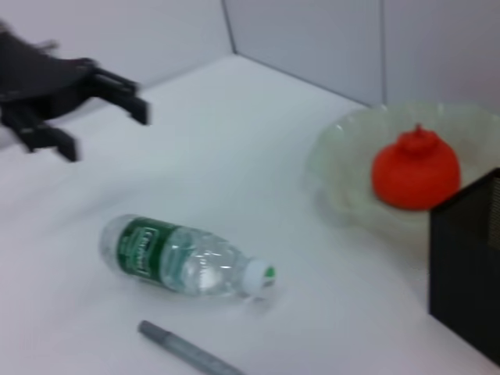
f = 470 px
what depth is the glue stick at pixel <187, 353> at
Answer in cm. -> Around 38.7 centimetres.
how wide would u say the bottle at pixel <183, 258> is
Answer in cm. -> It measures about 6.1 centimetres.
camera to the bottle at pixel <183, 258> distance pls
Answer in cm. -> Looks like 42.5 centimetres.
